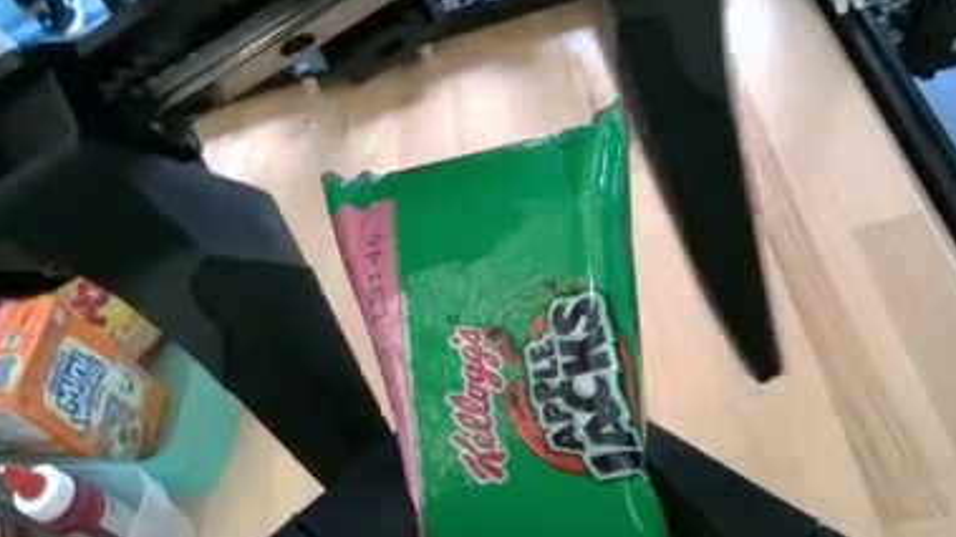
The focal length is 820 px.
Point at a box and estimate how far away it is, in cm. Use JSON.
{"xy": [56, 392], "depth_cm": 47.5}
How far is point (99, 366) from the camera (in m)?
0.51
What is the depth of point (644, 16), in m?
0.11
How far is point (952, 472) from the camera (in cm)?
40.2
